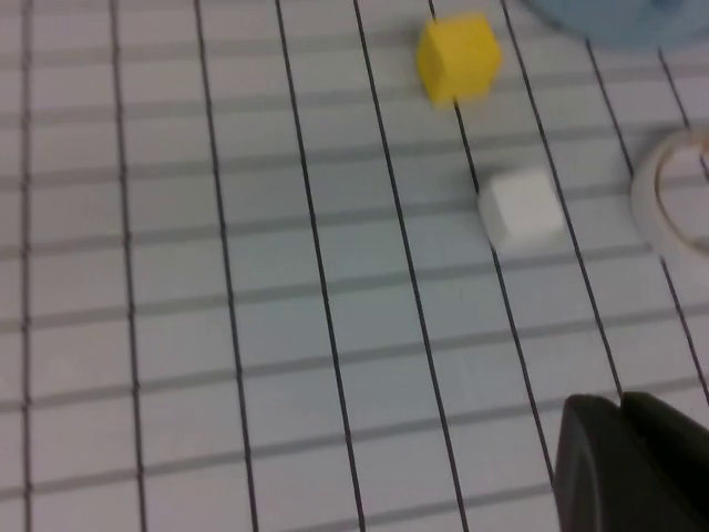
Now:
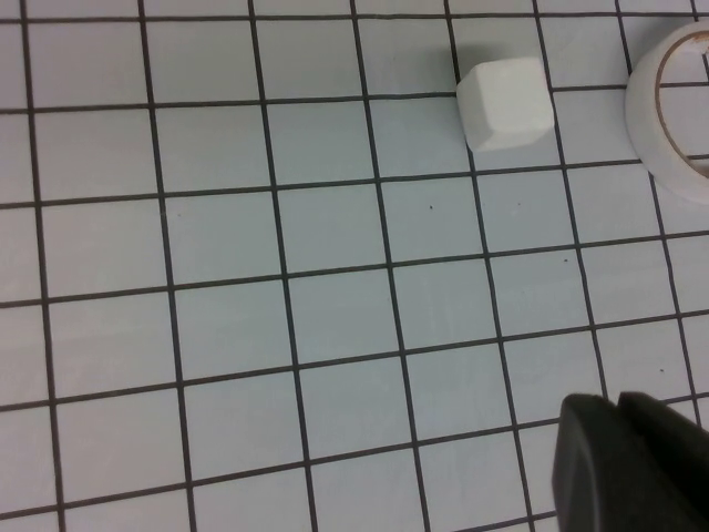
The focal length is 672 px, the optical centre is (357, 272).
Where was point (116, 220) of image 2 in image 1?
[197, 320]
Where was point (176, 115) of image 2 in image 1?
[243, 237]
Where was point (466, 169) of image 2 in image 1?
[491, 263]
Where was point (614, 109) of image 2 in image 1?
[620, 204]
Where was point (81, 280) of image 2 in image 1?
[169, 372]
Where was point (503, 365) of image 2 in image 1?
[539, 435]
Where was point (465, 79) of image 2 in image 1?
[484, 193]
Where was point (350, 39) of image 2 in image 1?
[384, 167]
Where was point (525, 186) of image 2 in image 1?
[545, 275]
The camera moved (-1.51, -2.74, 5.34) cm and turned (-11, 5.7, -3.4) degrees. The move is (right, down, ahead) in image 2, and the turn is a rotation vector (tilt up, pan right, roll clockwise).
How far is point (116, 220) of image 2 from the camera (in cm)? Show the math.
Match in image 1: (197, 320)
Lens distortion: small
Without the rotation = (197, 320) rotated by (11, -5.7, 3.4) degrees = (124, 178)
Disparity in y = 178 - 220 = -42 px
Pixels from centre = 178 - 272 = -94 px
Depth = (focal length * move down - pixels from centre * move ahead) / disparity = (672 * (-2.74) - (-94) * 5.34) / (-42) = (-1841.28 - (-501.96)) / (-42) = -1339.32 / (-42) = 31.9 cm
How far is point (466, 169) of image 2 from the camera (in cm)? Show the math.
Match in image 1: (491, 263)
Lens distortion: small
Without the rotation = (491, 263) rotated by (11, -5.7, 3.4) degrees = (429, 139)
Disparity in x = 429 - 466 = -37 px
Pixels from centre = 429 - 357 = 72 px
Depth = (focal length * move right - pixels from centre * move ahead) / disparity = (672 * (-1.51) - 72 * 5.34) / (-37) = (-1014.72 - 384.48) / (-37) = -1399.2 / (-37) = 37.8 cm
